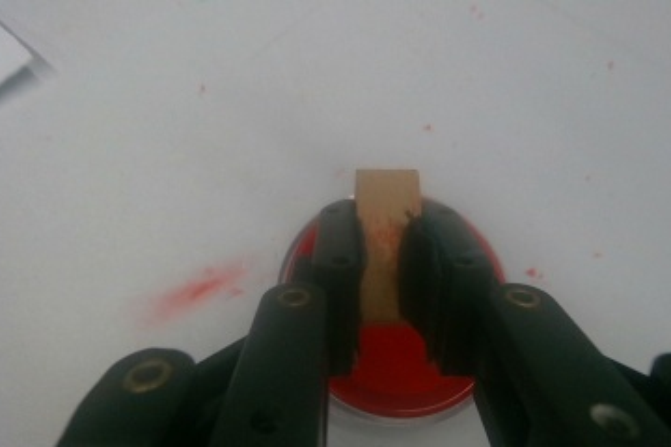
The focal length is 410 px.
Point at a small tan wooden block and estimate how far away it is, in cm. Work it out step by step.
Pixel: (386, 211)
Edge pixels: (388, 170), (388, 323)
Apparent span = 323 - 170 = 153 px
Real span ≈ 4.1 cm
Depth = focal length · real span / apparent span = 410 · 4.1 / 153 = 11.0 cm
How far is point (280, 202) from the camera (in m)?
0.161
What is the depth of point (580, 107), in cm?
19.3
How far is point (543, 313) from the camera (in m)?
0.069
